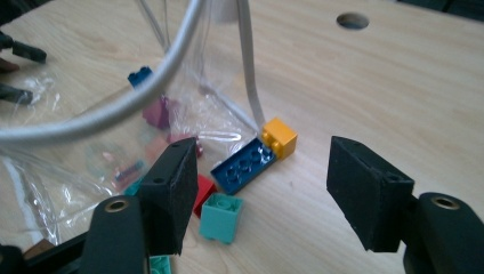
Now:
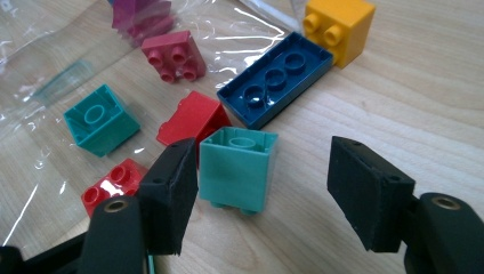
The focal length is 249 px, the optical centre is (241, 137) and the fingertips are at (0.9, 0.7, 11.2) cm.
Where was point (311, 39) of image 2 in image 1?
[265, 144]
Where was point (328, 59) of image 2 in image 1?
[273, 157]
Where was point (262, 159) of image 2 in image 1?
[234, 216]
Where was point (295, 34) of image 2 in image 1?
[256, 139]
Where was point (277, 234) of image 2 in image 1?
[240, 256]
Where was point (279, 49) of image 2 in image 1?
[247, 147]
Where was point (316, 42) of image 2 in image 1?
[268, 146]
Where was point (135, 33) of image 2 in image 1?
[164, 128]
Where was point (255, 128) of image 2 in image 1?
[231, 194]
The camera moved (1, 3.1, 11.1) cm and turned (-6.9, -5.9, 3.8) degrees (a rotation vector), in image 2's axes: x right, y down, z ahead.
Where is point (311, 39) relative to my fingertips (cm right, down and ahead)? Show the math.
Match in image 1: (265, 144)
Lens distortion: small
Corrected for the turn = (265, 144) rotated by (6.9, 5.9, -3.8) degrees = (291, 111)
Shift in y = 111 - 39 = 72 px
Pixels from centre = 111 - 137 = -26 px
Depth = (focal length × move down - pixels from centre × move ahead) / shift = (249 × 3.1 - (-26) × 11.1) / 72 = (771.9 - (-288.6)) / 72 = 1060.5 / 72 = 14.7 cm
Right of the camera = (x - centre x) × depth / focal length = (311 - 241) × 14.7 / 249 = 4.1 cm
Down from the camera = (y - centre y) × depth / focal length = (39 - 137) × 14.7 / 249 = -5.8 cm
Offset = (right, down, depth) - fingertips = (4.1, -5.8, 14.7) - (0.9, 0.7, 11.2) = (3.2, -6.5, 3.5) cm
Would closing now pinch that exact spot? no
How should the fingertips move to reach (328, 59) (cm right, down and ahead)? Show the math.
Match in image 1: (273, 157)
Lens distortion: small
Corrected for the turn = (273, 157) rotated by (6.9, 5.9, -3.8) degrees = (300, 124)
Shift in y = 124 - 59 = 65 px
Pixels from centre = 124 - 137 = -13 px
Depth = (focal length × move down - pixels from centre × move ahead) / shift = (249 × 3.1 - (-13) × 11.1) / 65 = (771.9 - (-144.3)) / 65 = 916.2 / 65 = 14.1 cm
Right of the camera = (x - centre x) × depth / focal length = (328 - 241) × 14.1 / 249 = 4.9 cm
Down from the camera = (y - centre y) × depth / focal length = (59 - 137) × 14.1 / 249 = -4.4 cm
Offset = (right, down, depth) - fingertips = (4.9, -4.4, 14.1) - (0.9, 0.7, 11.2) = (4.0, -5.1, 2.9) cm
Would closing now pinch that exact spot? no
